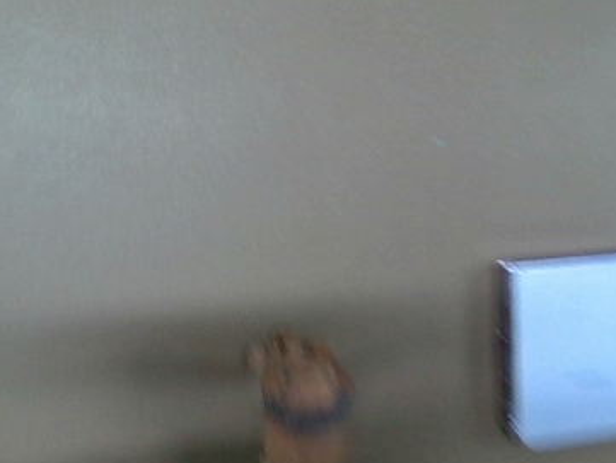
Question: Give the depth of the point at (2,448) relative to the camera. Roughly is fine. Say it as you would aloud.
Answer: twenty-seven centimetres

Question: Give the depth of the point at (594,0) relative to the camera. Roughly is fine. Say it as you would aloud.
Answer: thirty-two centimetres

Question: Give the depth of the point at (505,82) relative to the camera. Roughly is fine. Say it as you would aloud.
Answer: thirty-one centimetres

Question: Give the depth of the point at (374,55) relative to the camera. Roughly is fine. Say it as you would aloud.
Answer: thirty centimetres

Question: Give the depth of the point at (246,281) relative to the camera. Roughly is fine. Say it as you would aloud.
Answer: twenty-nine centimetres

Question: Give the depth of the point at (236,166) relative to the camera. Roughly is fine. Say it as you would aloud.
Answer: twenty-nine centimetres

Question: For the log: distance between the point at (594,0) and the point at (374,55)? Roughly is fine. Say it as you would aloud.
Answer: eleven centimetres

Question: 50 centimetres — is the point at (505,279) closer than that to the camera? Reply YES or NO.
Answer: YES

